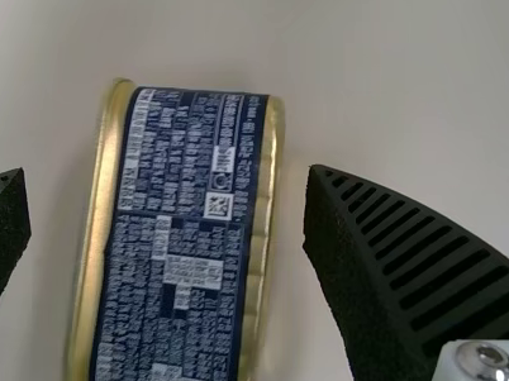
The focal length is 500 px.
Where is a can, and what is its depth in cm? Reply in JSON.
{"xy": [166, 327], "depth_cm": 13.7}
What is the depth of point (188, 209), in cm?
14.2
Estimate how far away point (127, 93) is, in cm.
15.6
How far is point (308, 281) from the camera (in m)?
0.184
